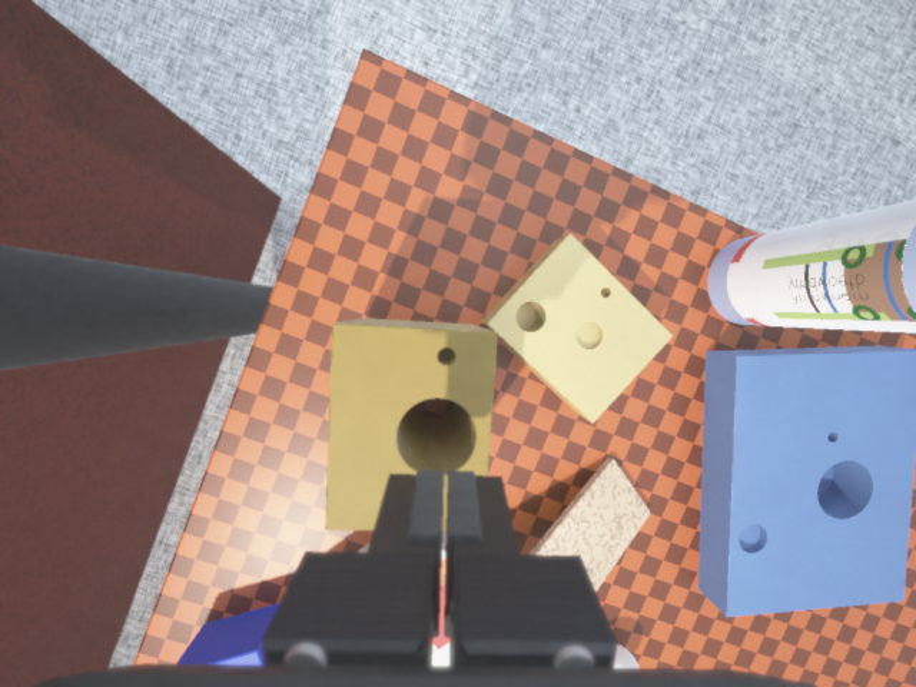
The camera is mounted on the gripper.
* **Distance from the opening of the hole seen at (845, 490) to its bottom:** 0.022 m
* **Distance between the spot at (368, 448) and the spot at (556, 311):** 0.112 m
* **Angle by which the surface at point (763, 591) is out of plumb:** 90 deg
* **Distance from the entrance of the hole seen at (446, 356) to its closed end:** 0.009 m
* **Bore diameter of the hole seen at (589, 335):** 0.014 m
